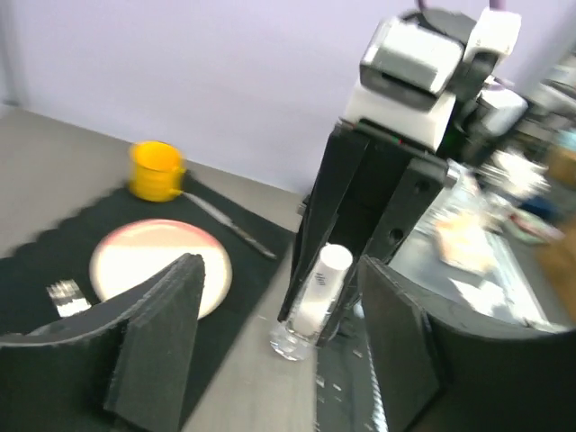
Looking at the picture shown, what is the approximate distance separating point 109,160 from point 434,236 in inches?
31.18

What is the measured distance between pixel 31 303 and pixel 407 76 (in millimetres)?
554

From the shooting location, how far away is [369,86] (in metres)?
0.199

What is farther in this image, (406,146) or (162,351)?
(406,146)

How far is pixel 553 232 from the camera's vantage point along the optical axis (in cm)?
234.1

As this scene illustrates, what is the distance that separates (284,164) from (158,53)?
355 millimetres

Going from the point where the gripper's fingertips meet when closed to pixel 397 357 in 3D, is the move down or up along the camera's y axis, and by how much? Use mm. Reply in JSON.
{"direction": "down", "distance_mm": 20}

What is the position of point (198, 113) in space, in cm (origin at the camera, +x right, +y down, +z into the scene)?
(-20.0, -23.1, 78.2)

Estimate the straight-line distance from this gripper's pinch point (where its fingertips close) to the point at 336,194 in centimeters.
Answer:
7.9

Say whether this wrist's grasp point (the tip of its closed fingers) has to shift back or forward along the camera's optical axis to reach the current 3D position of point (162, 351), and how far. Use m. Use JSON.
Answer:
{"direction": "back", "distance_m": 0.054}

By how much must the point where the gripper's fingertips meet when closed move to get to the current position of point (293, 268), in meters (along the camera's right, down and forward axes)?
(0.007, 0.016, 0.092)

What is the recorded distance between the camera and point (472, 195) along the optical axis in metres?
0.973

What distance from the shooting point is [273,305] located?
62.0 cm

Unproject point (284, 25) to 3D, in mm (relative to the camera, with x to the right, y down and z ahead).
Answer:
(-7, -357, 652)

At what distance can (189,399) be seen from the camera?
466 millimetres

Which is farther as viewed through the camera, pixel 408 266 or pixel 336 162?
pixel 408 266

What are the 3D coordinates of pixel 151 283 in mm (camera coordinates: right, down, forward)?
(-41, 20, 105)

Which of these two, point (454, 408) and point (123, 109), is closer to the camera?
point (454, 408)

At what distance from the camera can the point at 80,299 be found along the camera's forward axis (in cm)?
50.9

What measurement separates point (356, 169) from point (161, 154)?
538mm

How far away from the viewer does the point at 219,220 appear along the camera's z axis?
706 millimetres

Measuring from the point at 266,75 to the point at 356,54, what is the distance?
182 millimetres

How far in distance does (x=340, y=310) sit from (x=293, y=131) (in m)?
0.638

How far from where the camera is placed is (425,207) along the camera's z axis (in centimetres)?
20.0

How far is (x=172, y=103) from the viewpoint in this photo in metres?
0.771

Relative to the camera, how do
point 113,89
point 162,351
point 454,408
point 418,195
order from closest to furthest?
point 454,408
point 162,351
point 418,195
point 113,89

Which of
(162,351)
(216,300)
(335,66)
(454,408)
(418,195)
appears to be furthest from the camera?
(335,66)
